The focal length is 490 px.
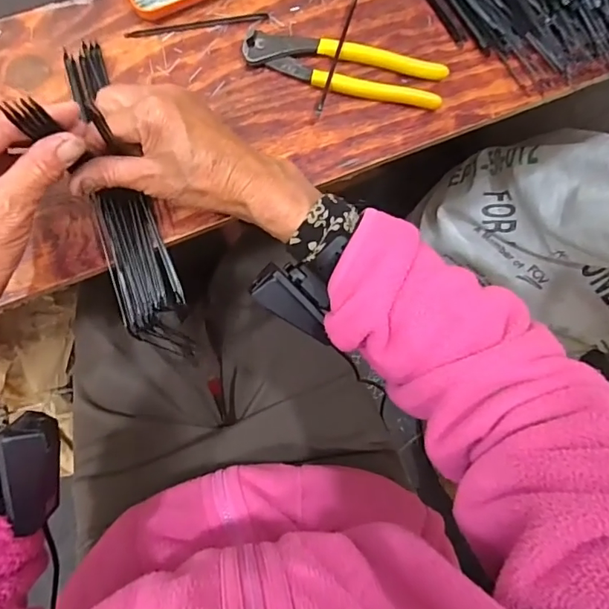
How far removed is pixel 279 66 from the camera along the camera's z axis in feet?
1.276

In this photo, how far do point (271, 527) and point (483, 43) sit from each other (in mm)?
437

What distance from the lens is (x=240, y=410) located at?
59.2cm

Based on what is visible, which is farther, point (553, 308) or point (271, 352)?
point (553, 308)

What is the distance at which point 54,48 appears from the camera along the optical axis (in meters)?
0.383

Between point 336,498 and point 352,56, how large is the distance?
14.71 inches

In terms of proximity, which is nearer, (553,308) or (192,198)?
(192,198)

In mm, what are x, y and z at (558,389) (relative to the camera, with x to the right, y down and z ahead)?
(134, 44, 280)

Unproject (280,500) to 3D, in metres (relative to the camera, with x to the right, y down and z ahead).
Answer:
(-0.022, 0.162, 0.425)

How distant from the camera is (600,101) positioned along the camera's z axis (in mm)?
915

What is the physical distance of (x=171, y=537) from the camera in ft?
1.336

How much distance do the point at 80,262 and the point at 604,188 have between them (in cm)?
65.6

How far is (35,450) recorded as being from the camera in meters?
0.287

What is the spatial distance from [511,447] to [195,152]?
244 mm

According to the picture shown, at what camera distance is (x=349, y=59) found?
0.399 meters

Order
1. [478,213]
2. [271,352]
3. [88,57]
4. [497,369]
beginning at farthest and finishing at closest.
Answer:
[478,213]
[271,352]
[88,57]
[497,369]

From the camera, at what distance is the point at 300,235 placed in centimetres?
31.0

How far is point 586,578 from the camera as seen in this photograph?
0.703ft

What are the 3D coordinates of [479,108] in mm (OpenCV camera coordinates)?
(146, -165, 409)

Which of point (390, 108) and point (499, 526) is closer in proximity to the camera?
point (499, 526)

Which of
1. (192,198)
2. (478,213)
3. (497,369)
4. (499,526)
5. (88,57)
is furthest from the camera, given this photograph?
(478,213)

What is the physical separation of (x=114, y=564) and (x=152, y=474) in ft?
0.466

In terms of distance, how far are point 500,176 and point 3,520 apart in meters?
0.849
